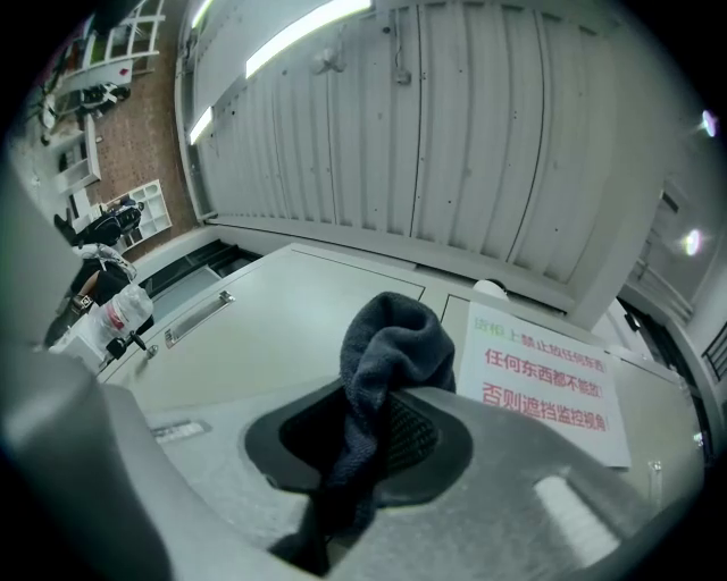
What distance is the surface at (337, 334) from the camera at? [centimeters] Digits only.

16.3

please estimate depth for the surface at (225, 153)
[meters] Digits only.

1.920

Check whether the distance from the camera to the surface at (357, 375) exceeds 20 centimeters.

No.

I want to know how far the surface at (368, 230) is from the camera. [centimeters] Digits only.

146.4

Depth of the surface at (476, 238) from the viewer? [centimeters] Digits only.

104.8

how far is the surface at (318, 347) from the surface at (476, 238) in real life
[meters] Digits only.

1.289

